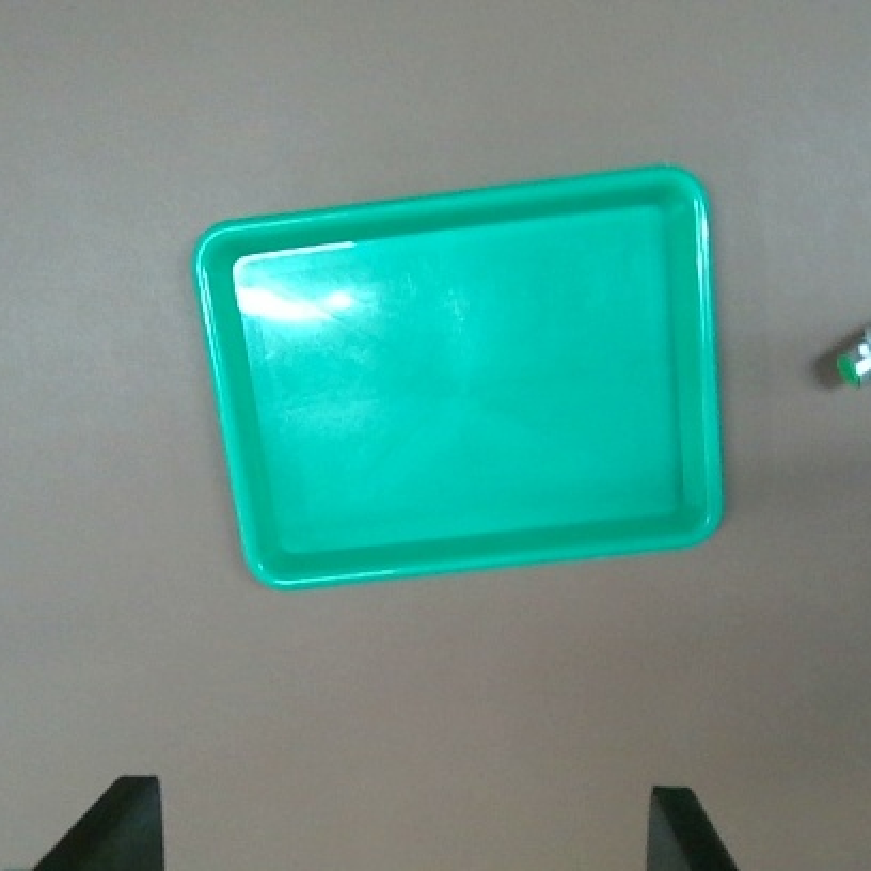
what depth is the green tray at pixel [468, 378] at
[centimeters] 57.8 cm
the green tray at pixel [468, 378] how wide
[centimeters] 33.4 cm
